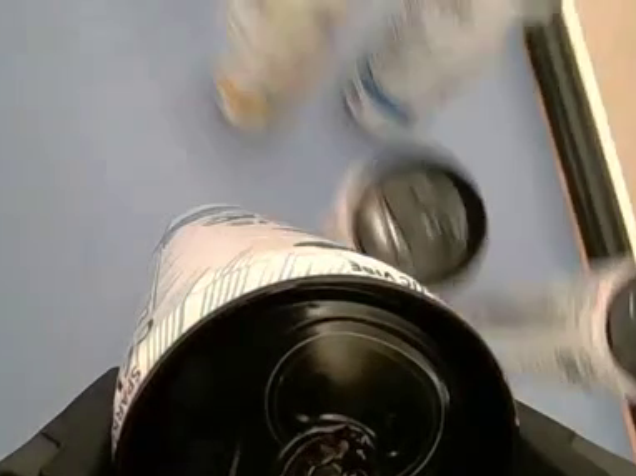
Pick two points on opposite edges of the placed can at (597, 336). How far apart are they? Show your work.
Real size ≈ 4.8 cm
Opposite edges: (582, 277), (611, 390)
Apparent size = √((611 - 582)² + (390 - 277)²) = 117 px
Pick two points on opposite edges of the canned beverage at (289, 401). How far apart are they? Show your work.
Real size ≈ 5.3 cm
Opposite edges: (115, 403), (511, 400)
Apparent size = √((511 - 115)² + (403 - 400)²) = 396 px
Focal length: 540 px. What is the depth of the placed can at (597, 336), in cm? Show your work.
Depth = focal length × real size / apparent size = 540 × 4.8 / 117 = 22.2 cm
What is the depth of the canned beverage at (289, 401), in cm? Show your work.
Depth = focal length × real size / apparent size = 540 × 5.3 / 396 = 7.2 cm
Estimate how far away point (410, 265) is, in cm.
21.1
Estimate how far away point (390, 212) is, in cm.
21.0
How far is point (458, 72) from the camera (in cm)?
27.7
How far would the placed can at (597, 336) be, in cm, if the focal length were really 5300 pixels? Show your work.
Depth = focal length × real size / apparent size = 5300 × 4.8 / 117 = 217.4 cm
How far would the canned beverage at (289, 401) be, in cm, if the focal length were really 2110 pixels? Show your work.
Depth = focal length × real size / apparent size = 2110 × 5.3 / 396 = 28.2 cm
